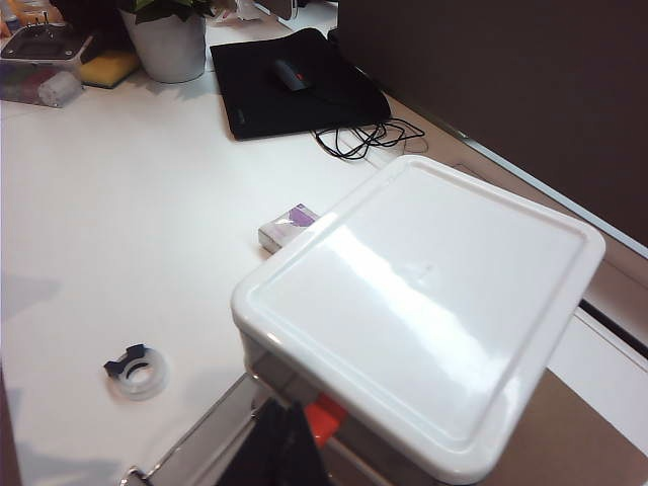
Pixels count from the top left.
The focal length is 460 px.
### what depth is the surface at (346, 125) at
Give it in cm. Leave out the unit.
80.3

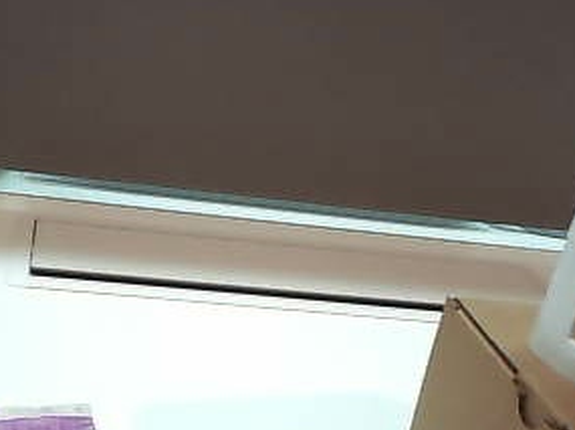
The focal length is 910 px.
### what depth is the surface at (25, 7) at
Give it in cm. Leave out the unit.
60.4

